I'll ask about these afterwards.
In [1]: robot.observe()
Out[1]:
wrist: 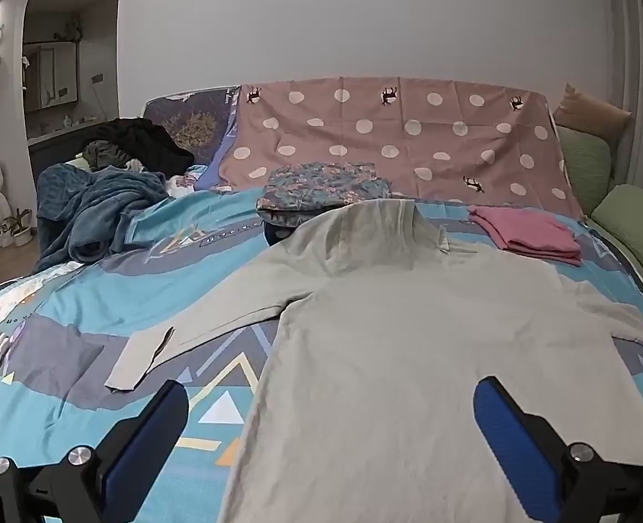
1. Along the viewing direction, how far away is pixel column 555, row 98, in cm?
125.3 cm
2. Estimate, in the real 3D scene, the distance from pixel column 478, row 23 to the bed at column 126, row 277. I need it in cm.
173.1 cm
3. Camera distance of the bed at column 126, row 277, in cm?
76.6 cm
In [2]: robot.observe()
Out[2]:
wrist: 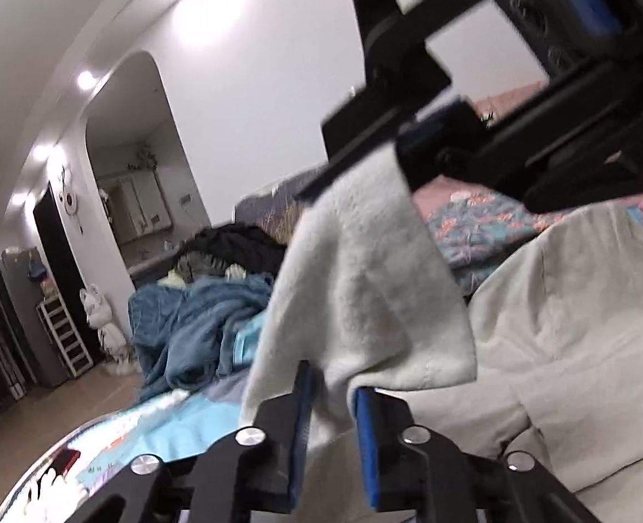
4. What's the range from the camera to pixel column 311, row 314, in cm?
11.0 cm
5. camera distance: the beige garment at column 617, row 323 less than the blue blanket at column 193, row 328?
yes
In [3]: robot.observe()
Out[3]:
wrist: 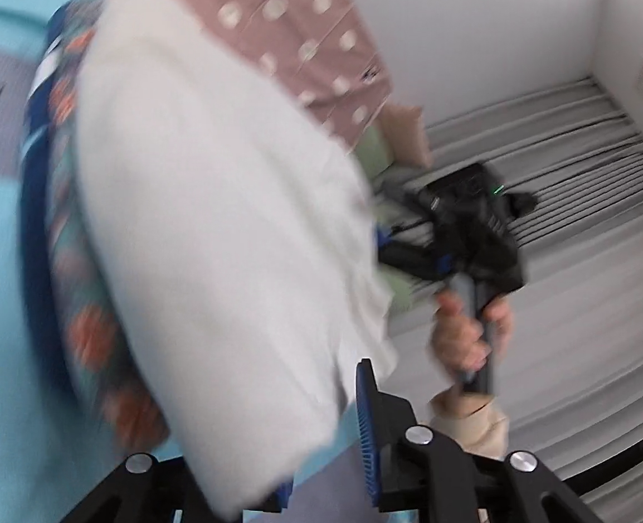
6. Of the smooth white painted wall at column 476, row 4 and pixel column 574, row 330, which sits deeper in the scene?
pixel column 574, row 330
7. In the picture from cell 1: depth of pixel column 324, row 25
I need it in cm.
136.3 cm
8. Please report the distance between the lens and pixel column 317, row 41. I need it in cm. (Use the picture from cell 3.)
94.0 cm
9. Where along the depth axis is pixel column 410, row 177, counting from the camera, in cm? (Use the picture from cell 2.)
9.4 cm
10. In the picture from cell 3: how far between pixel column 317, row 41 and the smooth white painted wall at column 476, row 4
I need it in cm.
76.8 cm
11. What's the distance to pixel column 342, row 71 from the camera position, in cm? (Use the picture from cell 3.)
108.2 cm
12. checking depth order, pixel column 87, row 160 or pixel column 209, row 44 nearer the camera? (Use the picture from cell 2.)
pixel column 209, row 44
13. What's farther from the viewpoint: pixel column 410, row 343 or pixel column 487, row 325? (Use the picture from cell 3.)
pixel column 410, row 343
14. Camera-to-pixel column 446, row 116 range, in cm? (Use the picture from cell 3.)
162.4 cm
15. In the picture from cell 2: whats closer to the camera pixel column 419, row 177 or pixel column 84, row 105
pixel column 419, row 177
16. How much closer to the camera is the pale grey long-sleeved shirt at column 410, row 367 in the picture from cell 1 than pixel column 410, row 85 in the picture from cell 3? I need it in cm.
103.6 cm
